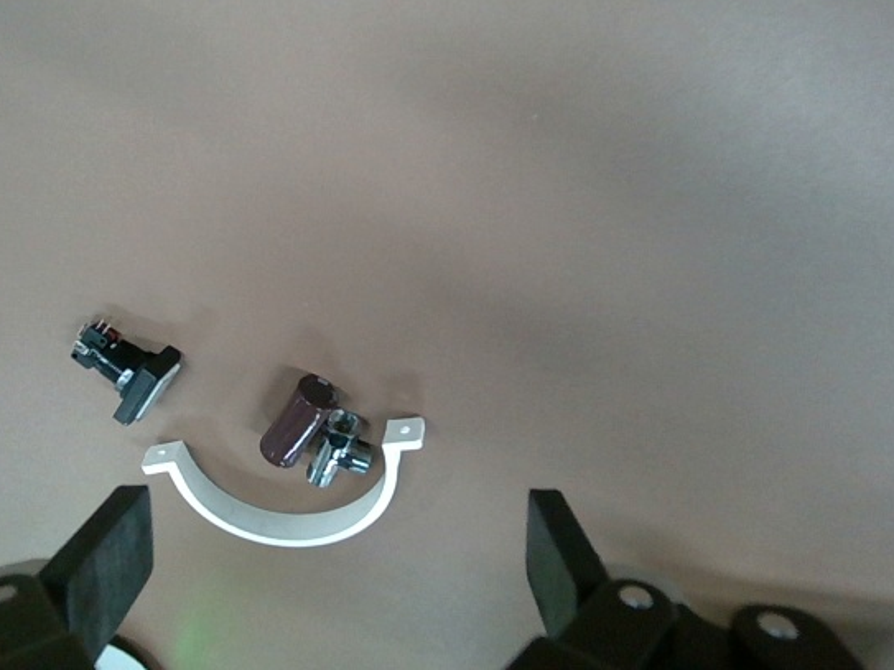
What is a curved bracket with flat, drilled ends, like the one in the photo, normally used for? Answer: It is normally used to hold a pipe or other round object in place.
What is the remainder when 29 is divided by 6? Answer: The remainder is 5.
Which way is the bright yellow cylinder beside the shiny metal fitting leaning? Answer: The cylinder is dark brownish-red, not yellow; it leans to the right.
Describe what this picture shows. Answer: A few small parts, including a curved white bracket, a dark cylinder, a shiny metal fitting and a black component, lie on a plain beige-grey surface with black gripper fingers at the bottom.
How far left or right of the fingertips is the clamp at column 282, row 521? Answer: Best guess: 2.5 inches to the left.
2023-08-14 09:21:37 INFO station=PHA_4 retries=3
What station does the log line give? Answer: The log line gives the station as PHA_4.
